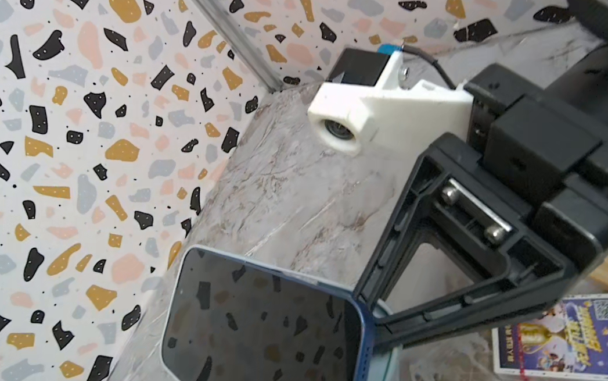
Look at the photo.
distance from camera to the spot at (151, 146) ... 734 mm.
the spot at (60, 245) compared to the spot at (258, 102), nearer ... The spot at (60, 245).
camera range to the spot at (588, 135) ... 136 mm.
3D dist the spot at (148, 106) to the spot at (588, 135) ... 722 mm.
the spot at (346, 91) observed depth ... 209 mm.
